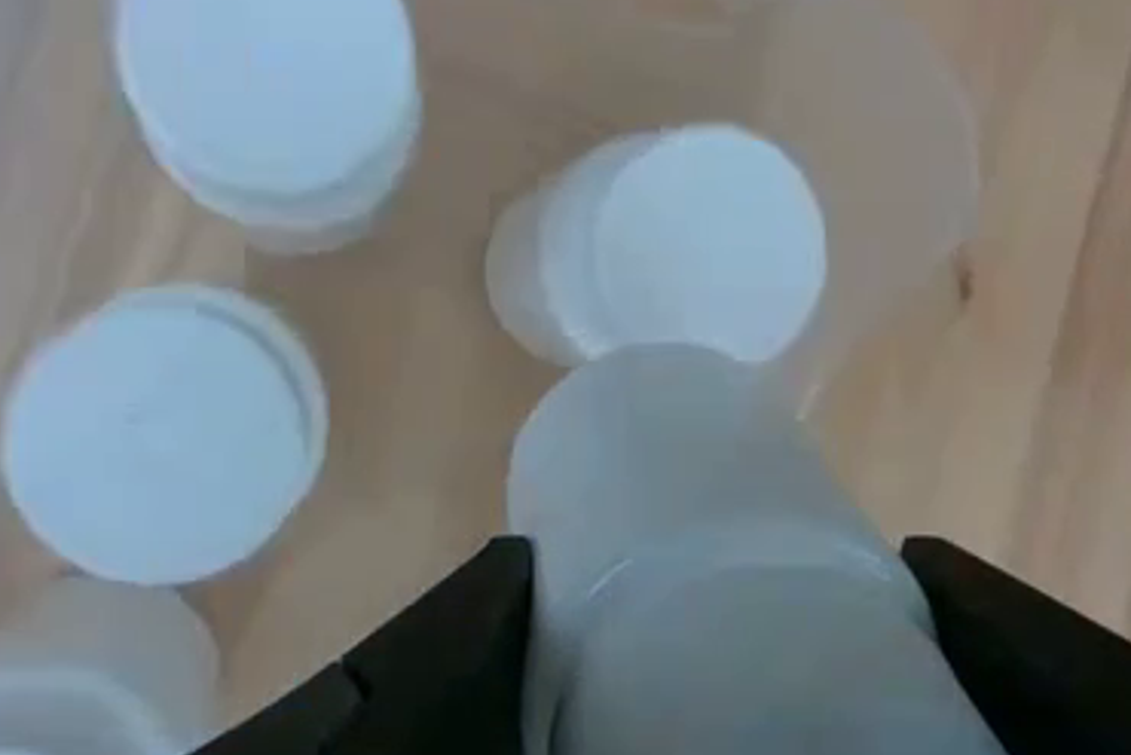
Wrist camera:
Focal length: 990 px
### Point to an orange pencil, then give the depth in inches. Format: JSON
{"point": null, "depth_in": null}

### distance from camera to the held bottle at <741, 673> in inches? Format: JSON
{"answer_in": 2.7}

### Where in the image can you see any standing bottles? Format: JSON
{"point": [160, 429]}

